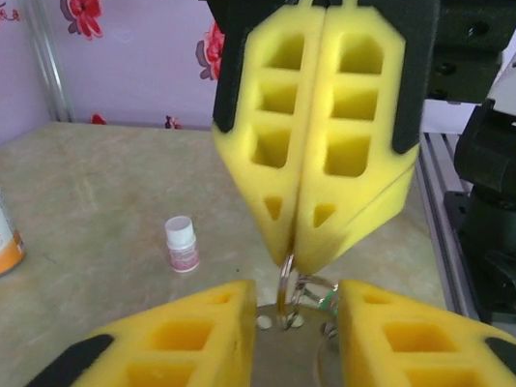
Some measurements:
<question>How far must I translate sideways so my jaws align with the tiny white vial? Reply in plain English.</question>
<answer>For the tiny white vial: 113 mm to the left.</answer>
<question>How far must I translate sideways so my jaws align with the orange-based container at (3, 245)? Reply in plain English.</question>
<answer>For the orange-based container: 288 mm to the left.</answer>
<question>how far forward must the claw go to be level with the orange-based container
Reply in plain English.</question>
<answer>It's 205 mm.</answer>
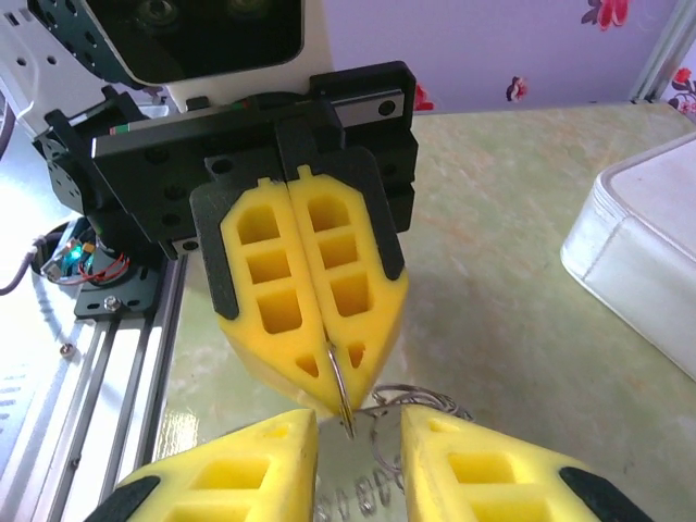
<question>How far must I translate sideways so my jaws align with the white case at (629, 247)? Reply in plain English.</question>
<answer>For the white case at (629, 247): 229 mm to the right.</answer>
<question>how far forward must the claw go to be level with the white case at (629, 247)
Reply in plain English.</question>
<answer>It's 252 mm.</answer>
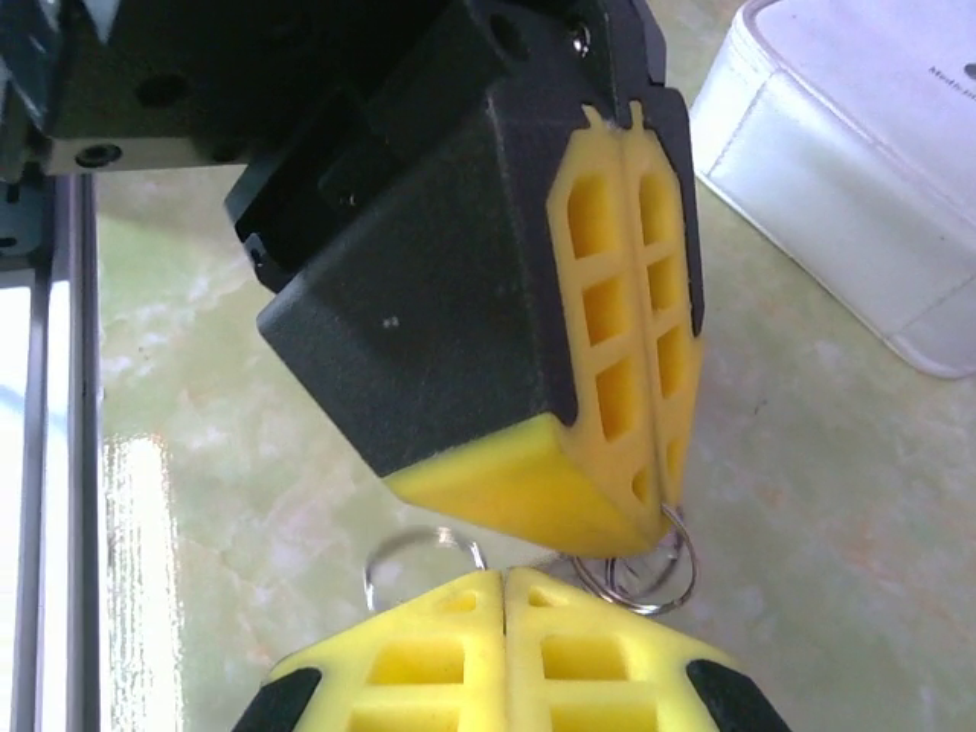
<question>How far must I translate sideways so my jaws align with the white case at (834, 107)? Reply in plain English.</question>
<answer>For the white case: 188 mm to the right.</answer>
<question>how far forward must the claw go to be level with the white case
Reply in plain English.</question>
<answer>It's 288 mm.</answer>
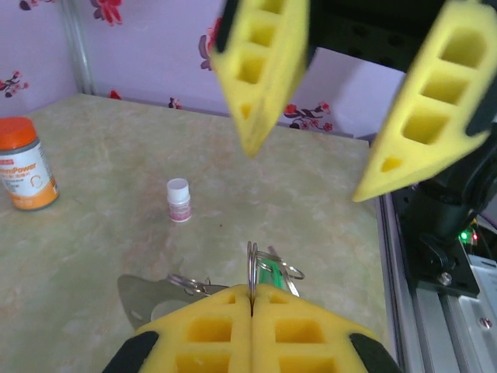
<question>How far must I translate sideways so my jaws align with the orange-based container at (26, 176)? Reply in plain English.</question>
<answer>For the orange-based container: 272 mm to the left.</answer>
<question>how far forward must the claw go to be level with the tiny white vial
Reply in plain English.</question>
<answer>It's 247 mm.</answer>
